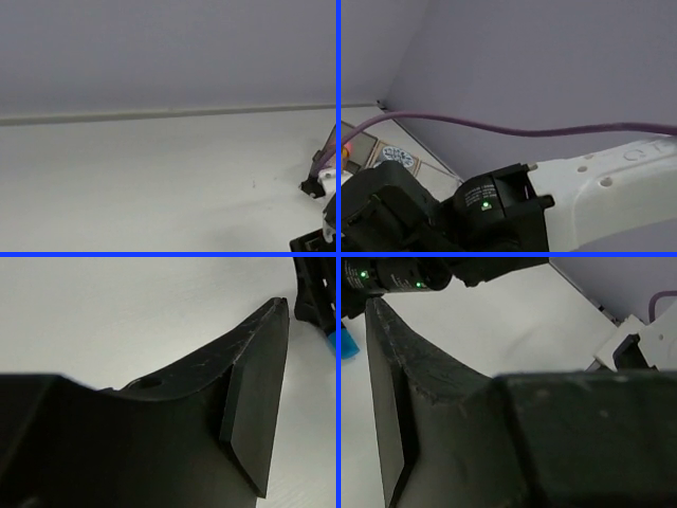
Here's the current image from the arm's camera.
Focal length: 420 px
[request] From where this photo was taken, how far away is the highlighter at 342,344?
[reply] ~46.4cm
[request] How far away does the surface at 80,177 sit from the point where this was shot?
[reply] ~52.3cm
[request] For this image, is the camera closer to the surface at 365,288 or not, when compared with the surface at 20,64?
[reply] Yes
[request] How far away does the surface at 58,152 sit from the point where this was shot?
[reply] ~53.6cm
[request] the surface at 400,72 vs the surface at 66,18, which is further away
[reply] The surface at 400,72
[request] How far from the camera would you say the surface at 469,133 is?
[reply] ~89.9cm
